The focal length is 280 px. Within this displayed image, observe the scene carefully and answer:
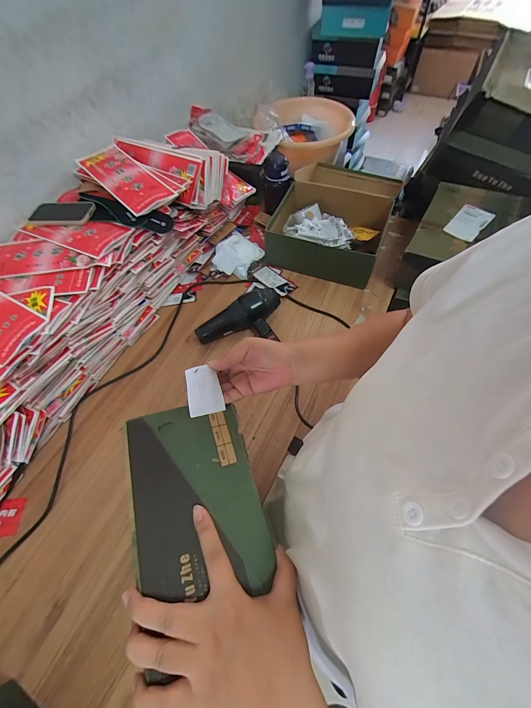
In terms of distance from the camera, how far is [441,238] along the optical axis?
718 millimetres

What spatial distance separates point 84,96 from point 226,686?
3.711 feet

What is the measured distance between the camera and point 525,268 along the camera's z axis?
0.193m

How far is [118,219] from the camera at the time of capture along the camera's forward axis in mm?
674

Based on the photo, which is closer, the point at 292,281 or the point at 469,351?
the point at 469,351

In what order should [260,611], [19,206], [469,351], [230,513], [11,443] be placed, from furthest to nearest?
[19,206] > [11,443] > [230,513] > [260,611] > [469,351]

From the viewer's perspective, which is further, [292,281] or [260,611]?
[292,281]

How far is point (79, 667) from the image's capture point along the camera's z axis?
0.469 meters

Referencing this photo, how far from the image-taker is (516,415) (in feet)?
0.473

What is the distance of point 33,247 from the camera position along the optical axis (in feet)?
2.160

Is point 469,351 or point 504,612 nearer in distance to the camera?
point 504,612

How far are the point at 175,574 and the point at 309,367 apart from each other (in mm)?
257

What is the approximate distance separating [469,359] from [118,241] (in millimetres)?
702

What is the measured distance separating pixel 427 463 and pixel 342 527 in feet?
0.259

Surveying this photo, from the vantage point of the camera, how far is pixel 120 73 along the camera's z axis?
2.552 feet

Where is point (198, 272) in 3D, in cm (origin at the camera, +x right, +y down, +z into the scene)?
(-20.9, -25.6, 87.6)

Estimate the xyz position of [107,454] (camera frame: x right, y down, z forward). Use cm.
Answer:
(-36.0, 23.0, 64.0)

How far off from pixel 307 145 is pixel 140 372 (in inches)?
40.72

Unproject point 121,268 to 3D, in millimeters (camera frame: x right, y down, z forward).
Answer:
(-342, -205, 667)

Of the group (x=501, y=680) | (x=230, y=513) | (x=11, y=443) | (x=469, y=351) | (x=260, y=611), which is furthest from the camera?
(x=11, y=443)

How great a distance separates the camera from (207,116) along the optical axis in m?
1.028

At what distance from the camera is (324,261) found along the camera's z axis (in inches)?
31.54

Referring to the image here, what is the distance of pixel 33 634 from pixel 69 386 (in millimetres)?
453
